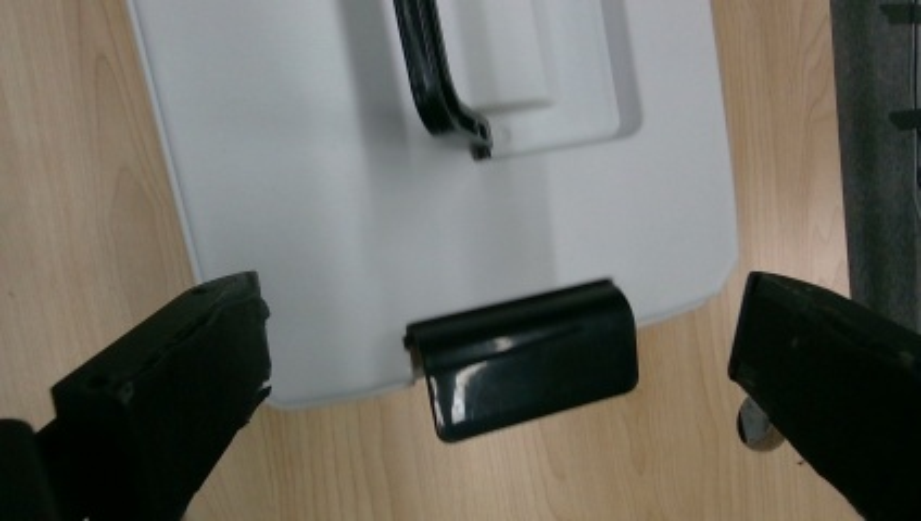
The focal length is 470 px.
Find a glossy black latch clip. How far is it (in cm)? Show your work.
Location: (524, 357)
Endpoints: (425, 384), (634, 332)
Span in the image = sqrt((634 - 425)**2 + (384 - 332)**2) = 215 px
Physical span ~ 6.6 cm
Distance from the camera = focal length * physical span / span in the image = 470 * 6.6 / 215 = 14.4 cm
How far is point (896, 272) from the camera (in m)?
1.152
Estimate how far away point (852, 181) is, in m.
1.111
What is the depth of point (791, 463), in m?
0.349
